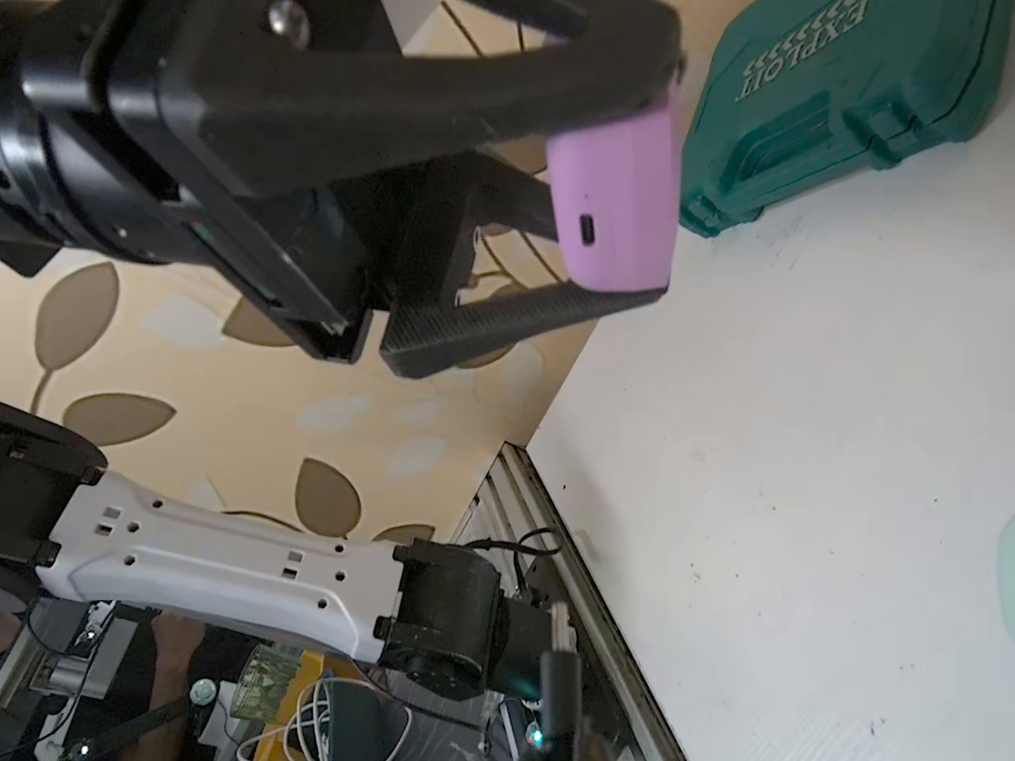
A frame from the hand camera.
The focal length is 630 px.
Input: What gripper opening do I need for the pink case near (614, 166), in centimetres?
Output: approximately 2.6 centimetres
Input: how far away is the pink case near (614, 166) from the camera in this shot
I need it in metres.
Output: approximately 0.121 metres
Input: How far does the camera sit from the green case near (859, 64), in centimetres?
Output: approximately 38.5 centimetres
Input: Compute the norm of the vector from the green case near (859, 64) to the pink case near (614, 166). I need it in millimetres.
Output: approximately 354 millimetres
